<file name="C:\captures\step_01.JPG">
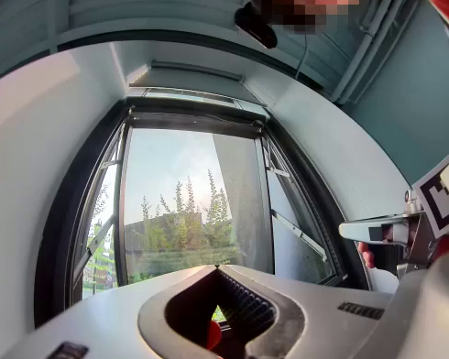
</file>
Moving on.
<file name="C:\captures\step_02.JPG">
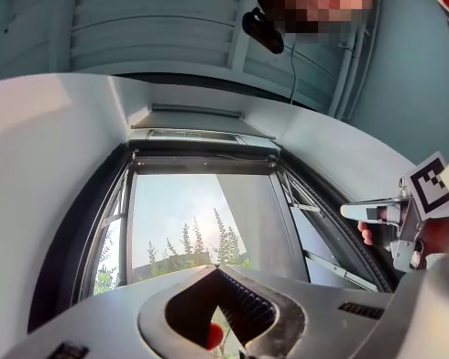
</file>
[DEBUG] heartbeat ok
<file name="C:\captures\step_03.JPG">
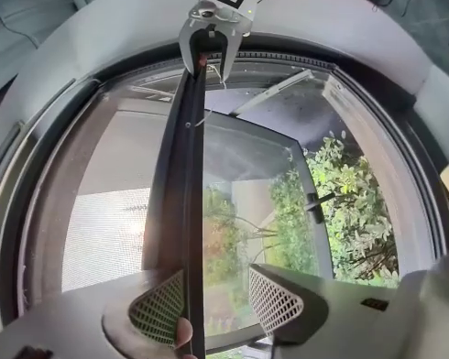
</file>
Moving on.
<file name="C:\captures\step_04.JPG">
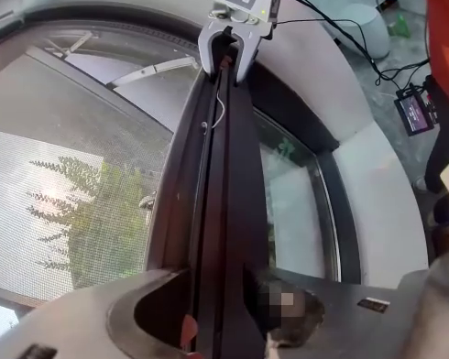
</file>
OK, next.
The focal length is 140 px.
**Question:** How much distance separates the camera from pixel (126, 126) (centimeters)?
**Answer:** about 43.9 cm

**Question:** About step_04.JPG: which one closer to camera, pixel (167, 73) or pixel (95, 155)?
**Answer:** pixel (95, 155)

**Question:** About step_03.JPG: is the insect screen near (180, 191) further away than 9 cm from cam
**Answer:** yes

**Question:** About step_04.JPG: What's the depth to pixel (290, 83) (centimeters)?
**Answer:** about 41.3 cm

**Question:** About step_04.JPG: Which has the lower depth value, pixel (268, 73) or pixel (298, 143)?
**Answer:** pixel (268, 73)

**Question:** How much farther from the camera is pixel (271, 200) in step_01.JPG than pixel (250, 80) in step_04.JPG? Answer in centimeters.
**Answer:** 24.9 cm

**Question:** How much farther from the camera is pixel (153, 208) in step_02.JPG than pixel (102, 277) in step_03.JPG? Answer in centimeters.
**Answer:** 29.1 cm

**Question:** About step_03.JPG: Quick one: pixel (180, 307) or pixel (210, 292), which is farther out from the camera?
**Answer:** pixel (210, 292)

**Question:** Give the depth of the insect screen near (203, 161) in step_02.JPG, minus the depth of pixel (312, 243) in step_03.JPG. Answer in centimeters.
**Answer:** 14.5 cm

